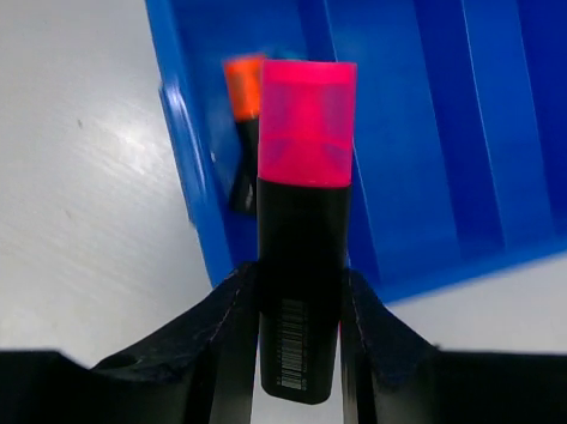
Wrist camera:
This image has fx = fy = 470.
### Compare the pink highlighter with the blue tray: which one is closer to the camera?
The pink highlighter

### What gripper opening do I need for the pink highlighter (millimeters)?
25 mm

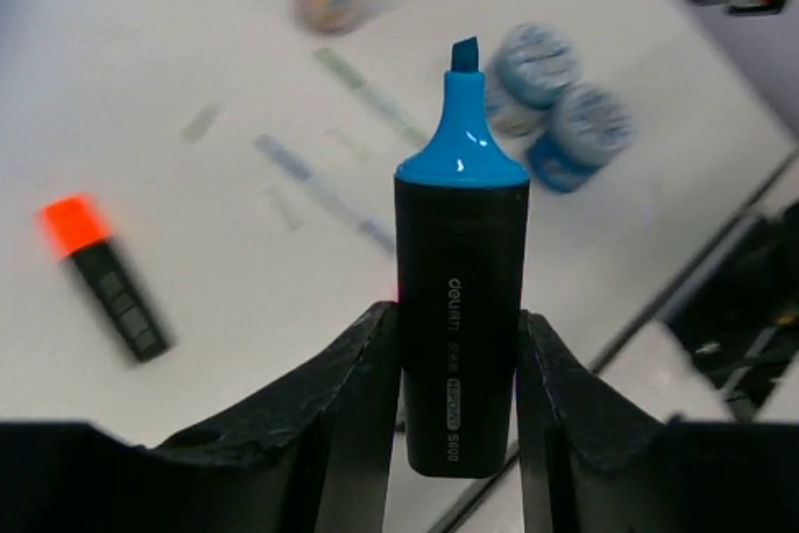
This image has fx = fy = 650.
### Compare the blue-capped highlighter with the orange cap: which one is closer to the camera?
The blue-capped highlighter

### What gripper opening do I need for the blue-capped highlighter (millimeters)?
26 mm

